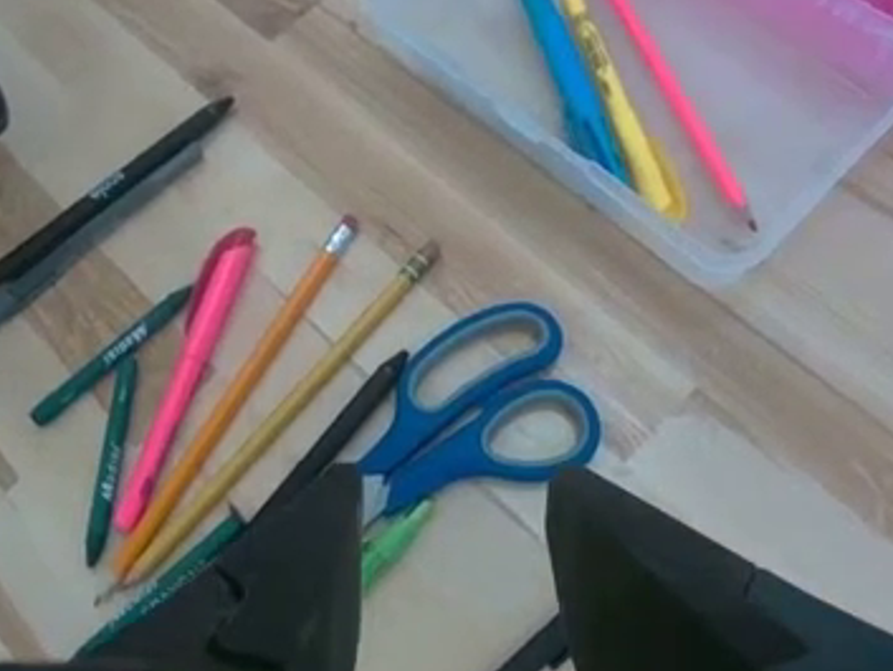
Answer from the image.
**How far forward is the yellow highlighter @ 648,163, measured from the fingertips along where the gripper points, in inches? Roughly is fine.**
About 10 inches.

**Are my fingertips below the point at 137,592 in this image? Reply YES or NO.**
NO.

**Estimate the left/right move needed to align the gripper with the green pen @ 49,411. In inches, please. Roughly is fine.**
6 inches left.

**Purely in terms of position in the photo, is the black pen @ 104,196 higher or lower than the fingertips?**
Higher.

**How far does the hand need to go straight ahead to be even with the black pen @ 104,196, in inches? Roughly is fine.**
About 11 inches.

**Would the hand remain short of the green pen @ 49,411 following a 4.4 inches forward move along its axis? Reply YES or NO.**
YES.

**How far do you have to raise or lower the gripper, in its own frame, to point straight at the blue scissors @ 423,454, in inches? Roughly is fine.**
4 inches down.

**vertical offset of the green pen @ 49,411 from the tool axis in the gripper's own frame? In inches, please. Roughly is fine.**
4 inches down.

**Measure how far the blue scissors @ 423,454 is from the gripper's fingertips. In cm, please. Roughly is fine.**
About 21 centimeters.

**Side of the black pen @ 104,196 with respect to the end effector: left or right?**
Left.

